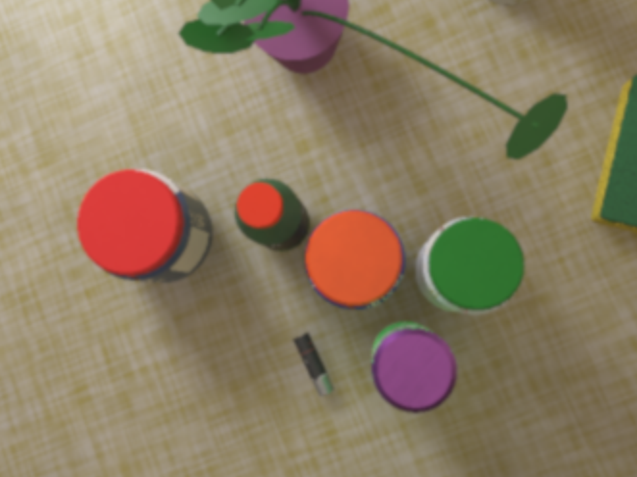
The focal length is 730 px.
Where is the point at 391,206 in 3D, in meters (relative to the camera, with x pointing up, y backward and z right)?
(0.026, -0.605, 0.059)

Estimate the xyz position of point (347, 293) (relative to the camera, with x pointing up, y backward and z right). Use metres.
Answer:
(-0.037, -0.497, 0.018)

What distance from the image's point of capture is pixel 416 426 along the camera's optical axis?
0.59 metres

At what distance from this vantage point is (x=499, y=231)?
0.47 m

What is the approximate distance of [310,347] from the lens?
1.928 feet

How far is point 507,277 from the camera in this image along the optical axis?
47.2cm

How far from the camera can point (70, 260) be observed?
622 mm

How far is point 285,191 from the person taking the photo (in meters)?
0.52

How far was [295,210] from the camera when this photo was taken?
20.51 inches

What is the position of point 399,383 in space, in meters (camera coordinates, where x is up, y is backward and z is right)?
(-0.091, -0.461, 0.049)

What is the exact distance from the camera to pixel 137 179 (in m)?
0.52

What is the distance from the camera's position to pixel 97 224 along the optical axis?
518 millimetres
